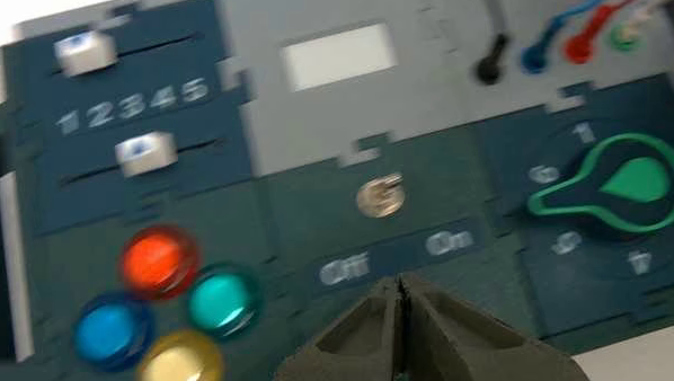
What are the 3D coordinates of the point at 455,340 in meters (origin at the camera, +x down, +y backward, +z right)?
(0.029, -0.090, 0.023)

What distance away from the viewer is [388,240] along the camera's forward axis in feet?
0.687

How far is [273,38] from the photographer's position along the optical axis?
0.239m

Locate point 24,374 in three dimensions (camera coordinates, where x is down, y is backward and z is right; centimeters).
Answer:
(7.6, -20.4, -12.8)

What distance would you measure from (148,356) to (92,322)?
0.026 m

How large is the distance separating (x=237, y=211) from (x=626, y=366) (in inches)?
7.51

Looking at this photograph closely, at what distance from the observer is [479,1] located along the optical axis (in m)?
0.238

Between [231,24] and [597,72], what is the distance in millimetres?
176

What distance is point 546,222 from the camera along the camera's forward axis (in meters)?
0.207

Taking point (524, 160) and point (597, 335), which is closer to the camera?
point (597, 335)

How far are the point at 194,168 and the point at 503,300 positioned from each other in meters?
0.146

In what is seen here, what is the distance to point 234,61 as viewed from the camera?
23.7cm

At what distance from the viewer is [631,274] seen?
198mm

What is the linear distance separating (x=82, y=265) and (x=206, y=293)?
0.059 m

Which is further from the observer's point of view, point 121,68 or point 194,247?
point 121,68

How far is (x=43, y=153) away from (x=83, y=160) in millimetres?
19

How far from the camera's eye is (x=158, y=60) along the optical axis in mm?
239

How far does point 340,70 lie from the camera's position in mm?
233

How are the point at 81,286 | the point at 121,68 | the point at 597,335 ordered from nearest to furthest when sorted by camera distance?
the point at 597,335
the point at 81,286
the point at 121,68

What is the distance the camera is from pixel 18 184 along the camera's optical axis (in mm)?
226

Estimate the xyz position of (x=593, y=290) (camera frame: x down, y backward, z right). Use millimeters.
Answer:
(42, -197, 108)

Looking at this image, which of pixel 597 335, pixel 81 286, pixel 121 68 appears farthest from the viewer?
pixel 121 68

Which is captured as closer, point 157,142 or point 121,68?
point 157,142
